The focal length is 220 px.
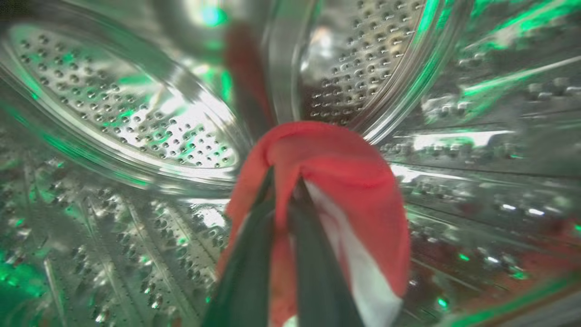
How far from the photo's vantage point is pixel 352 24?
0.843 feet

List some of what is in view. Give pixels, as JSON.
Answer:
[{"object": "red-and-white garment", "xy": [349, 182]}, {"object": "steel drum", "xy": [113, 113]}]

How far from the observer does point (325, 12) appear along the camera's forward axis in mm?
244

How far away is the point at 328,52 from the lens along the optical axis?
0.265 m
